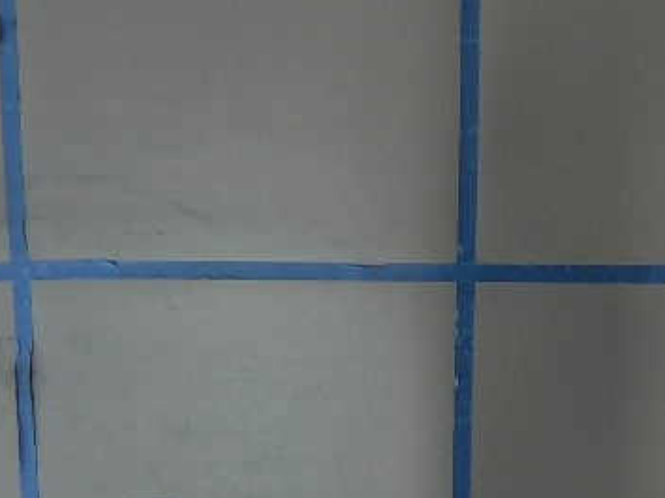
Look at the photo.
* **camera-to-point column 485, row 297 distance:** 457 mm
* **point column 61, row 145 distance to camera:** 461 mm
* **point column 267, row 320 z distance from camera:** 469 mm
